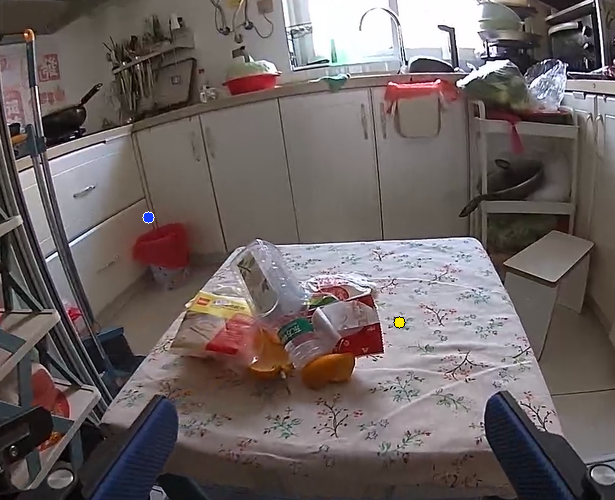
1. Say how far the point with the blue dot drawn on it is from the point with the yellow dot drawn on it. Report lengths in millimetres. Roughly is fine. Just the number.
1590
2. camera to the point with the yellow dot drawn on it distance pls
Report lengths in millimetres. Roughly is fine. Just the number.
476
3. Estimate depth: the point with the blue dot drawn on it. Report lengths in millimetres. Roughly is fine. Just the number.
1757
